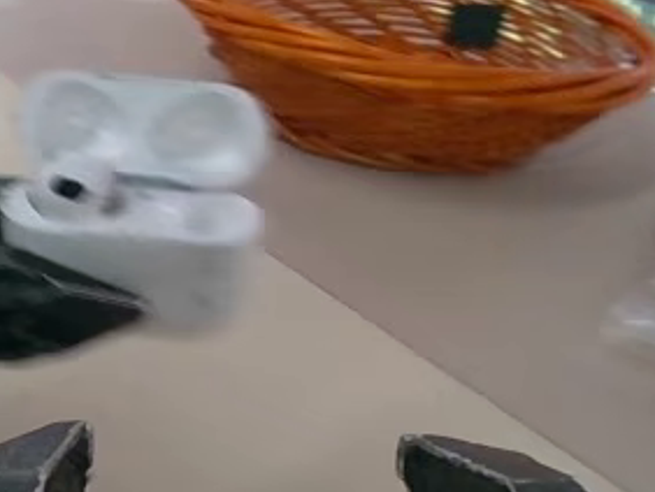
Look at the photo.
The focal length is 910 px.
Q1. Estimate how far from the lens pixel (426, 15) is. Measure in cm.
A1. ~63.0 centimetres

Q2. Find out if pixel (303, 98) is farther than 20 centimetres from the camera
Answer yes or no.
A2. Yes

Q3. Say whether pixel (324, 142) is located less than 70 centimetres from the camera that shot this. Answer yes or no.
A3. Yes

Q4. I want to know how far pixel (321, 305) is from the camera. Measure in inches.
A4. ~14.6 inches

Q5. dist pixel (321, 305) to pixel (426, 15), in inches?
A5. ~12.5 inches

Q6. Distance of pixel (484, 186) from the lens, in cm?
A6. ~49.3 centimetres

